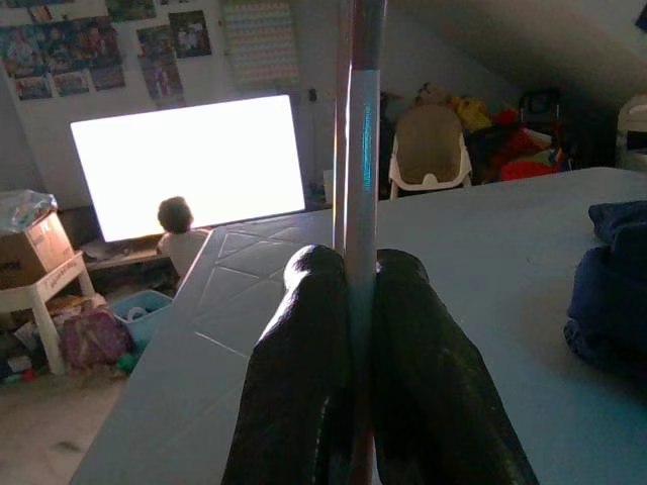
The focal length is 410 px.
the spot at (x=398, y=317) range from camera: 2.7 inches
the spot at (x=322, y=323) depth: 2.6 inches
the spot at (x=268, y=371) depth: 2.4 inches
